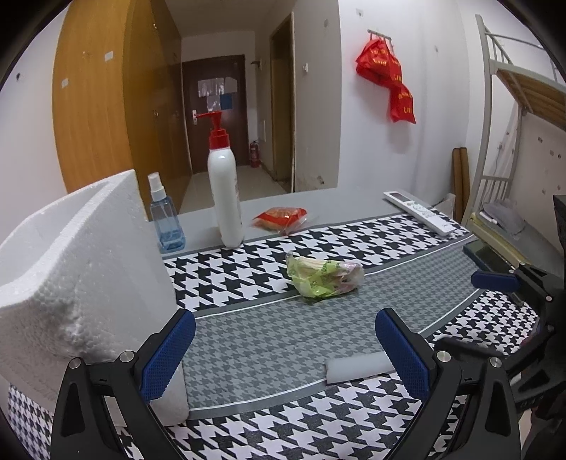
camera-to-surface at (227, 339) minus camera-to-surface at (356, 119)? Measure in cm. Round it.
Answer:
-94 centimeters.
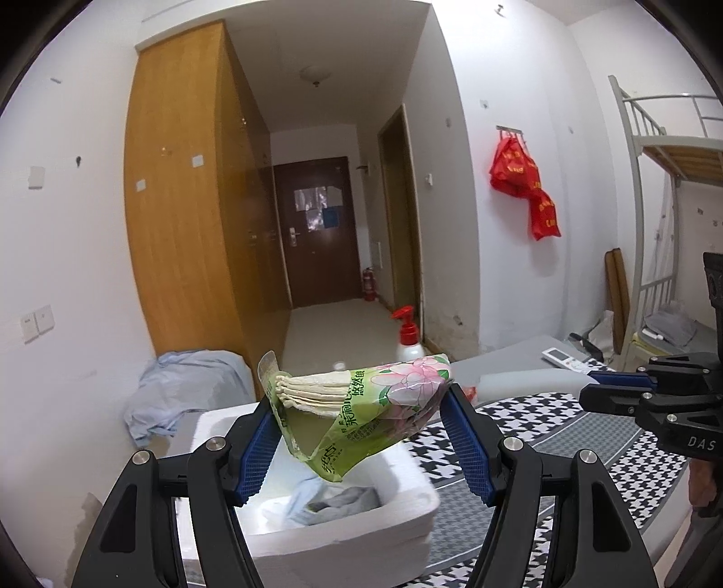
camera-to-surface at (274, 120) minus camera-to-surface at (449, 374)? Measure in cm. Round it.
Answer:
262 centimeters.
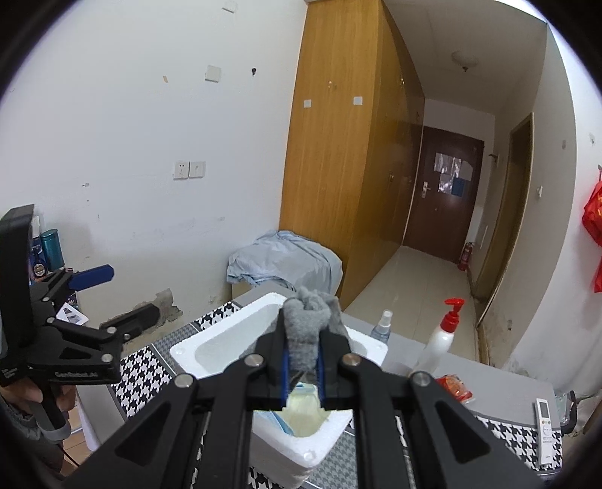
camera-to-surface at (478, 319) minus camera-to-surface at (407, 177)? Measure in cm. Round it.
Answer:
-87 centimeters.
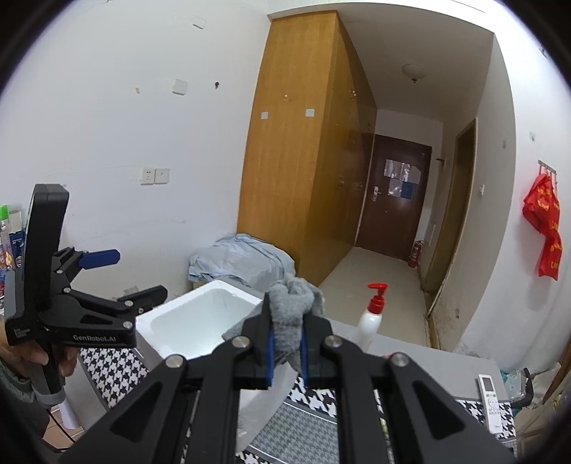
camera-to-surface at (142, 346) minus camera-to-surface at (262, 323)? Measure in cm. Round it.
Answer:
12 centimeters.
